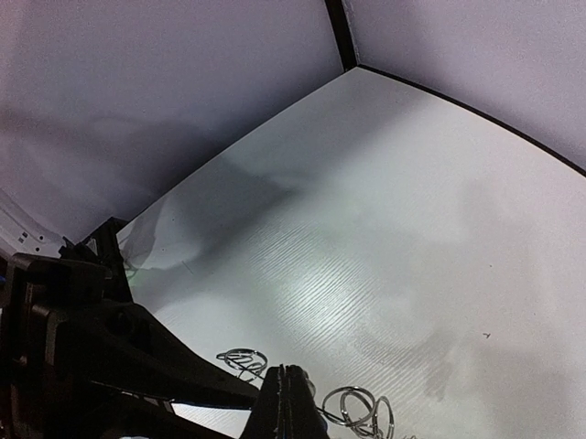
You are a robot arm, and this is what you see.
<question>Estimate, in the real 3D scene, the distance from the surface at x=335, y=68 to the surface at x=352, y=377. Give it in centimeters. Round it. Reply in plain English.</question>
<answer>The surface at x=335, y=68 and the surface at x=352, y=377 are 74 centimeters apart.</answer>
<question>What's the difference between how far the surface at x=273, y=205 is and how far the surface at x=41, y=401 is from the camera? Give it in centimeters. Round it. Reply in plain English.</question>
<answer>Compared with the surface at x=41, y=401, the surface at x=273, y=205 is farther from the lens by 44 centimeters.</answer>
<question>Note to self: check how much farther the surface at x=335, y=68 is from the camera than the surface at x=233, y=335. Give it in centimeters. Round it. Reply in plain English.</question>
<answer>The surface at x=335, y=68 sits deeper in the scene than the surface at x=233, y=335, by 36 centimeters.</answer>
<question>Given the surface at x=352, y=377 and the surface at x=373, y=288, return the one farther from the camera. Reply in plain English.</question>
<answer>In this photo, of the surface at x=352, y=377 and the surface at x=373, y=288, the more distant one is the surface at x=373, y=288.</answer>
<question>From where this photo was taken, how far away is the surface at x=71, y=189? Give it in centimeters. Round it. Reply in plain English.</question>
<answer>The camera is separated from the surface at x=71, y=189 by 56 centimeters.</answer>
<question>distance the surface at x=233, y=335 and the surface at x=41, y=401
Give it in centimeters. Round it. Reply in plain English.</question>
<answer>Measured point to point, the surface at x=233, y=335 and the surface at x=41, y=401 are 34 centimeters apart.</answer>
